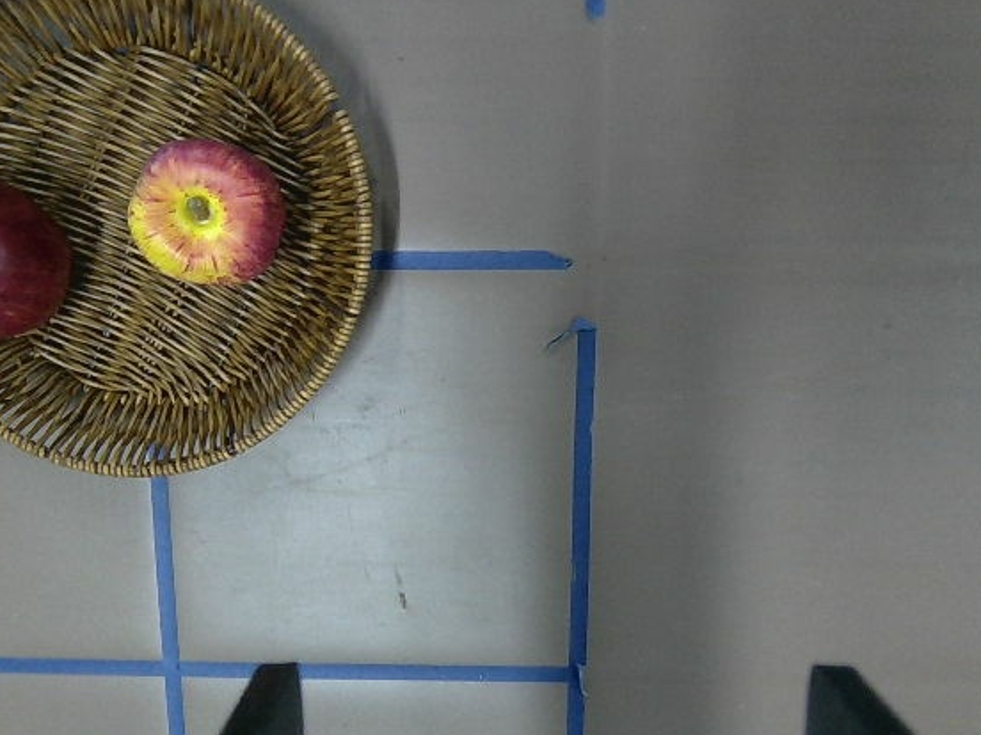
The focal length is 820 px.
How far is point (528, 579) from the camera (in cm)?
47.0
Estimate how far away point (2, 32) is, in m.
0.396
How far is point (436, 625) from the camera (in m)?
0.478
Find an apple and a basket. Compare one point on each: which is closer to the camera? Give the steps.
Apple: pixel (205, 208), depth ≈ 36.8 cm
Basket: pixel (50, 93), depth ≈ 41.6 cm
Comparison: 36.8 < 41.6
Closer to the camera: apple
